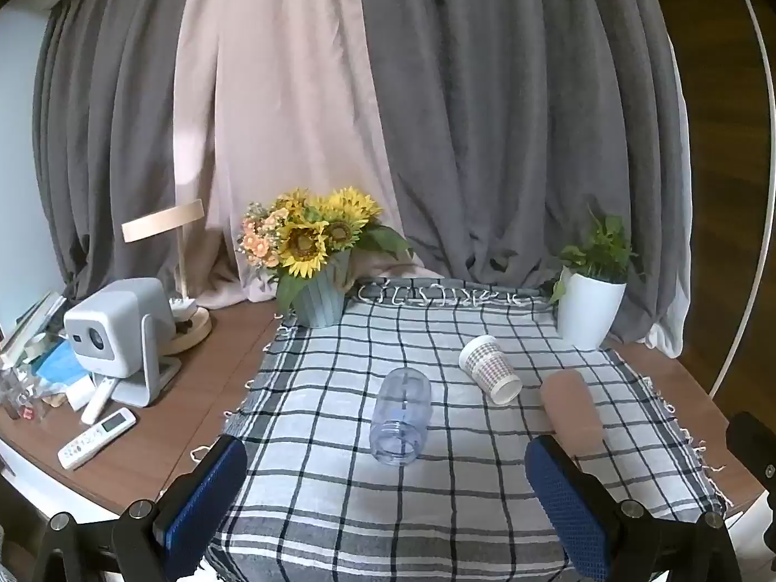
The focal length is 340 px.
Facing the same way as the lens, would the pink cup at (x=575, y=411) be off to your left or right?
right

If you reflected this image in a mirror held along its side edge, would the reflection show the projector at (x=117, y=329) to the left or right of the pink cup at (x=575, y=411)?
right

Going left to right through the image, is the white potted plant at (x=594, y=293) the first of the projector at (x=117, y=329) and the white potted plant at (x=594, y=293) you would count?
no

If a hand at the photo's centre reaches for the white potted plant at (x=594, y=293), does it go right or left?
right

